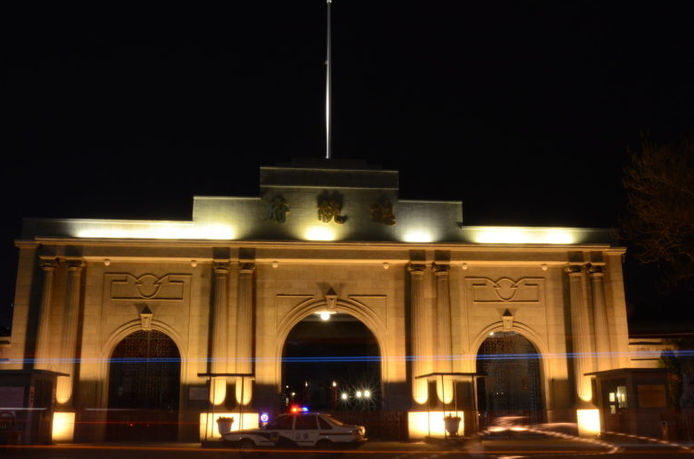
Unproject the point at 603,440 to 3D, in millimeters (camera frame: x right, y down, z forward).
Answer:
(9119, 7506, 27961)

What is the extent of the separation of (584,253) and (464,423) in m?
9.15

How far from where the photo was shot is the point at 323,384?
60365mm

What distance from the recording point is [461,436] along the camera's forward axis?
93.6 ft

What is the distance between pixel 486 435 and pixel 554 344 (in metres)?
4.79

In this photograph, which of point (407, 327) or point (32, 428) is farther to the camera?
point (407, 327)

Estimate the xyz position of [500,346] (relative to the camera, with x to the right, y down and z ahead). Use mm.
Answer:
(6478, 4937, 33228)

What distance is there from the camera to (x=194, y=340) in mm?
30784

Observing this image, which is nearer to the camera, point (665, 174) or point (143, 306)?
point (665, 174)

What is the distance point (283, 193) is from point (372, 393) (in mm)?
17979

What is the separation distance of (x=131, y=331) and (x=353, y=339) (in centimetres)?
1385

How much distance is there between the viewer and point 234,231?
3216cm

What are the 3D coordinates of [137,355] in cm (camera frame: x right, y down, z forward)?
(-852, 514, 3176)

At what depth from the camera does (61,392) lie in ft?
95.9

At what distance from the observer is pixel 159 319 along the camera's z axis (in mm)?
31108

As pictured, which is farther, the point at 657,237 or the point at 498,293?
the point at 498,293

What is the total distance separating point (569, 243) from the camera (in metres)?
32.8

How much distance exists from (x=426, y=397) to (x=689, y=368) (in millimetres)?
10407

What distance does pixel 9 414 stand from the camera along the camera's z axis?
81.7 feet

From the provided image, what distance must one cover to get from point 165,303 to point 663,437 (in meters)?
18.8

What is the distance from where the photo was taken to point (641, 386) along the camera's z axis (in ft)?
86.3
